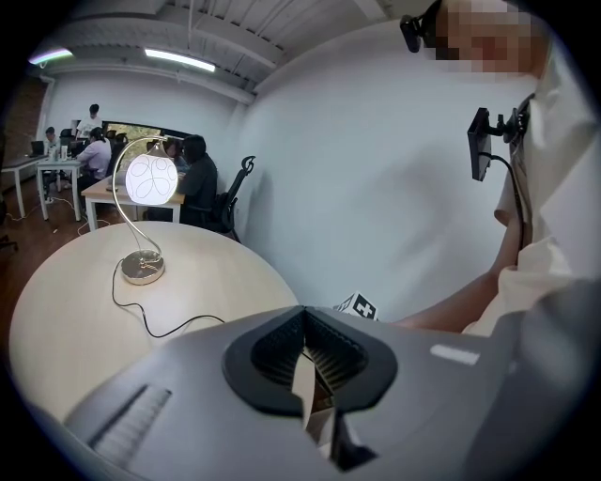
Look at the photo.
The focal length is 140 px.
Q1. Estimate the camera's range to pixel (x=191, y=182). [meters] Leave out the unit.
A1. 0.912

Q2. Depth ordering question: pixel (x=214, y=182) in front of pixel (x=361, y=232) relative to the camera?
A2. no

Q3. what is distance of pixel (x=333, y=172) to the camera
[meters] Leave out the unit.
A3. 0.794

Q4. How far is pixel (x=407, y=261) from where the picture was taken (meters)? Leave out the unit.
A4. 0.505

Q5. Pick the farther one: pixel (x=417, y=260) or pixel (x=346, y=229).
A5. pixel (x=346, y=229)

Q6. I'd like to know the distance between pixel (x=407, y=261) and pixel (x=333, y=172). [meters] Leave out the unit.
A6. 0.620

Q7. What's the 3D distance pixel (x=417, y=260) to pixel (x=214, y=182) (meters)? Leave out the unit.
A7. 1.600

